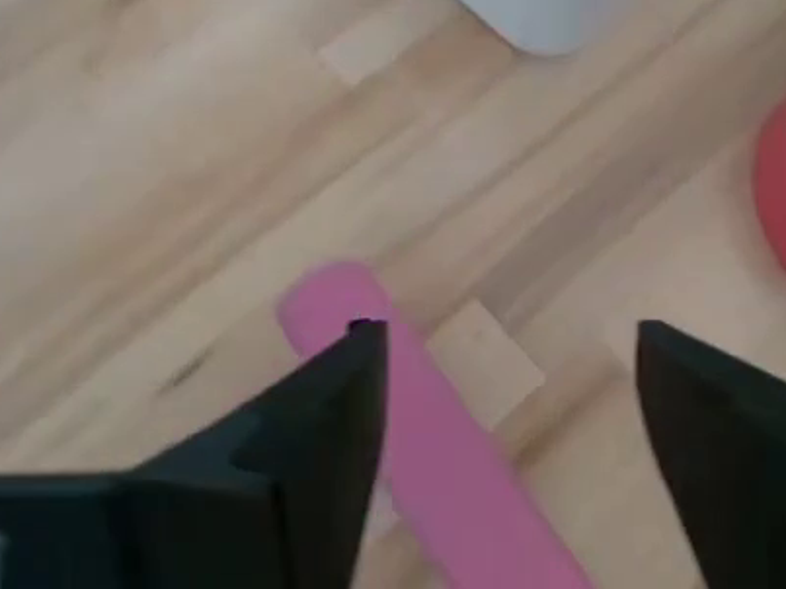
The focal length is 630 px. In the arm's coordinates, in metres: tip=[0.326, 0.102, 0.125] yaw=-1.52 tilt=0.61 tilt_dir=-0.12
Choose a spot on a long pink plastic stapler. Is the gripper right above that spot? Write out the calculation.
Long pink plastic stapler: pixel (416, 424)
Where the gripper would land: (445, 382)
Gap right in the picture ≈ -0.014 m
Gap up in the picture ≈ -0.013 m
Picture right, in the arm's axes = (cos(yaw), sin(yaw)) = (cos(-1.52), sin(-1.52)) = (0.051, -0.999)
Picture up, in the arm's axes = (-sin(yaw), cos(yaw)) = (0.999, 0.051)
Move = gap right × picture right + gap up × picture up = -0.014 × (0.051, -0.999) + (-0.013) × (0.999, 0.051) = (-0.014, 0.013) m
New position = tip + move = (0.326, 0.102) + (-0.014, 0.013) = (0.312, 0.115) m
Length of the move = √((-0.014)² + 0.013²) = 0.019 m
Lined up (within 0.02 m)? 0.019 < 0.02, so yes
